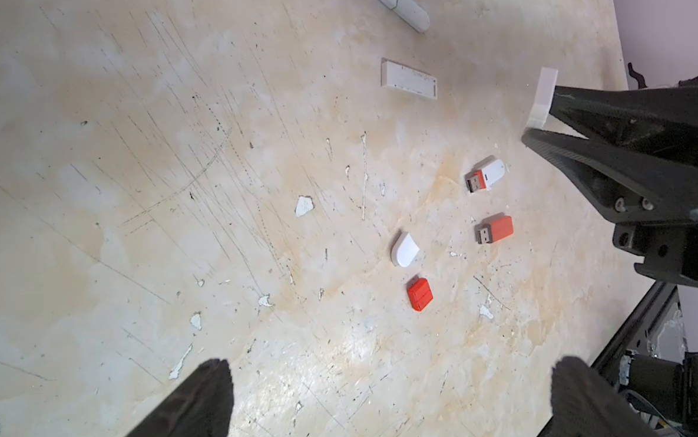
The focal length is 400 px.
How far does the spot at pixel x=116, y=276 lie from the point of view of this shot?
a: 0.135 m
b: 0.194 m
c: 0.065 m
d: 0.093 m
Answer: b
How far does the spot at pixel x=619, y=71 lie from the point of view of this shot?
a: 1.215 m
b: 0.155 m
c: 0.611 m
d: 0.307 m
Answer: c
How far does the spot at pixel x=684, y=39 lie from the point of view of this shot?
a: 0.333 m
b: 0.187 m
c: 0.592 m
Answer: c
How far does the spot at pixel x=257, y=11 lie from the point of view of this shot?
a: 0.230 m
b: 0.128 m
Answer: a
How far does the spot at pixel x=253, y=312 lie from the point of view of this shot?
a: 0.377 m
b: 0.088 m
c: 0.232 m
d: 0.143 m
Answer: c
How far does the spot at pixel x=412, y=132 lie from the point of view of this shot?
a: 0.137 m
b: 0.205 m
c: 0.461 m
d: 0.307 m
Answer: d
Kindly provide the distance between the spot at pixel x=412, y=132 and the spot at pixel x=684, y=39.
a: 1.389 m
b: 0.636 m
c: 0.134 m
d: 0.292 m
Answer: b
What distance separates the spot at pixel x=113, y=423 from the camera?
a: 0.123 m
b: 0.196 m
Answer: b
